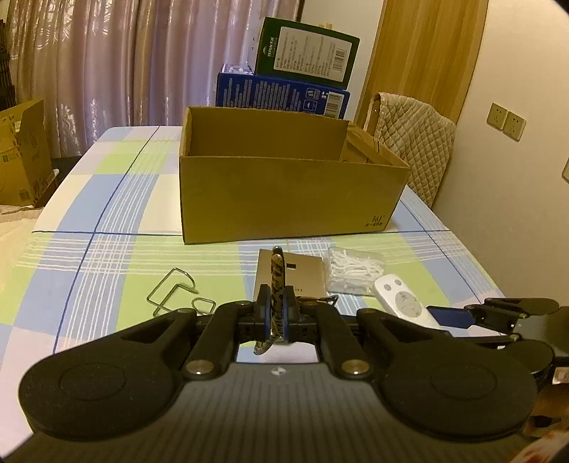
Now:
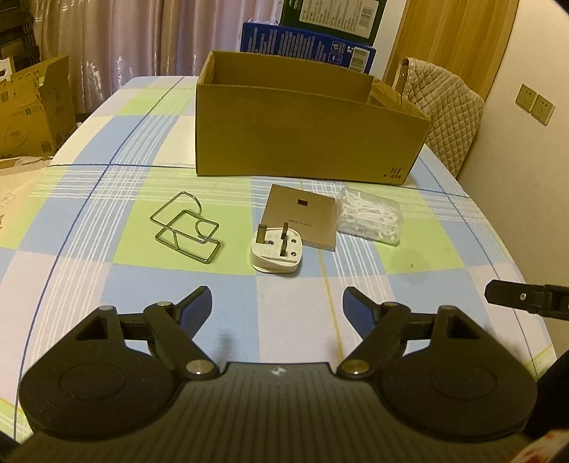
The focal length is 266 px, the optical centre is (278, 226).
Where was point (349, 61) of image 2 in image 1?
[324, 107]
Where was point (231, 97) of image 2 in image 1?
[215, 169]
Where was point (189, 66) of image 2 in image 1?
[162, 108]
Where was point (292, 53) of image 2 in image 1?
[267, 103]
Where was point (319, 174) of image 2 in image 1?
[304, 232]
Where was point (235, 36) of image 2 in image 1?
[207, 75]
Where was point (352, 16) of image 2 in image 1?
[326, 60]
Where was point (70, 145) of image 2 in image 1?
[52, 208]
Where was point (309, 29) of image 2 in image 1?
[284, 77]
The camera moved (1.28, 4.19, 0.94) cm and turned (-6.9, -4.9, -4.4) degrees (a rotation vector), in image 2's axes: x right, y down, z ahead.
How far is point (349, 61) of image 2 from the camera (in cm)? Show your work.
Match in image 1: (324, 107)
Lens distortion: too large to triangulate
Estimated depth ≈ 47.2 cm
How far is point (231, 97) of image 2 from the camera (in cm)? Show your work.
Match in image 1: (215, 169)
Lens distortion: too large to triangulate
Estimated depth ≈ 27.0 cm
